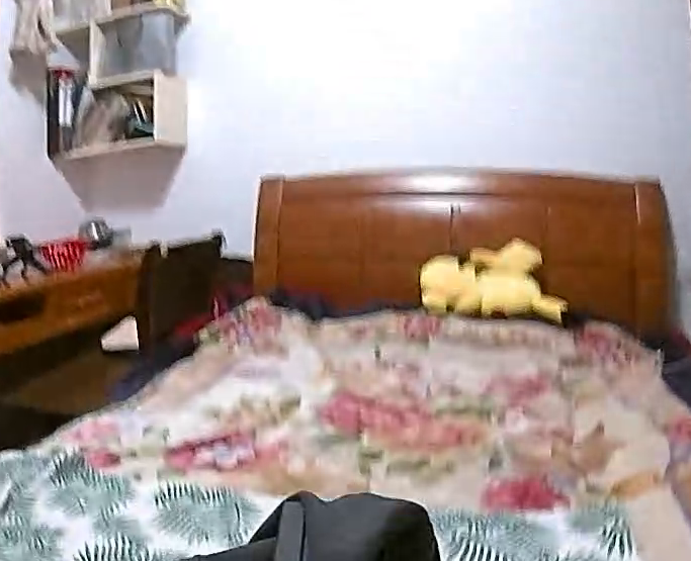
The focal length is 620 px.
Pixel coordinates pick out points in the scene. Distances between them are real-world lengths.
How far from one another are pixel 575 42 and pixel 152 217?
1709mm

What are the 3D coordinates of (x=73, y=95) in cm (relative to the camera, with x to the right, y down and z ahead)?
(-105.9, -76.3, 222.4)

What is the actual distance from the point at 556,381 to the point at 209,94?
163.5cm

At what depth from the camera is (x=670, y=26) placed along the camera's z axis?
179.4cm

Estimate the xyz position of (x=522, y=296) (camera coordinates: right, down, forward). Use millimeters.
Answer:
(525, 40, 1796)

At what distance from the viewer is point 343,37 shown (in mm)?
2107

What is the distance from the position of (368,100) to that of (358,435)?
1366 mm

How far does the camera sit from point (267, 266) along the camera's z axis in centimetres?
219.7

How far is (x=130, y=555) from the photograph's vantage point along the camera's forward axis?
0.692 m

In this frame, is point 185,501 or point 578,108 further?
point 578,108

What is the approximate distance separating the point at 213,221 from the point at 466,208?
94.6 centimetres

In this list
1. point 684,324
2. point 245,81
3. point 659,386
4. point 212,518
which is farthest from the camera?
point 245,81

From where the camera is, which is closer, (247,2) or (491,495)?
(491,495)

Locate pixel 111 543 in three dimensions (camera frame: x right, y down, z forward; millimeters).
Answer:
(-308, 338, 720)

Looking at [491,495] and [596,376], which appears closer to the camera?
[491,495]

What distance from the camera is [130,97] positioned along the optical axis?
85.79 inches

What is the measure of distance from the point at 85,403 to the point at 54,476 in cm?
65.9

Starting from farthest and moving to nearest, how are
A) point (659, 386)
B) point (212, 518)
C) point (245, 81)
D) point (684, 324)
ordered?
point (245, 81) > point (684, 324) > point (659, 386) > point (212, 518)

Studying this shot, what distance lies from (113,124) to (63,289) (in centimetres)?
72.6

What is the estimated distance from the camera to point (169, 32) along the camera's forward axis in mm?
2166

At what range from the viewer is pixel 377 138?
2.136 metres

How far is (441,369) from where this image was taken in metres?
1.527

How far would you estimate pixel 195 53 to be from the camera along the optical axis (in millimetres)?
2248
